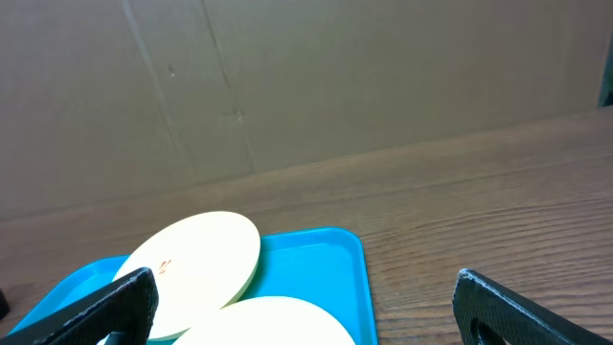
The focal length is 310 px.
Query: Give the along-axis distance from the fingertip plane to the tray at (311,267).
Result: 0.209 meters
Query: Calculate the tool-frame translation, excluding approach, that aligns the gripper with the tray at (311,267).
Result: Right: 0.008 meters, then down: 0.180 meters
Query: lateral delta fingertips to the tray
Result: Right: 0.008 meters
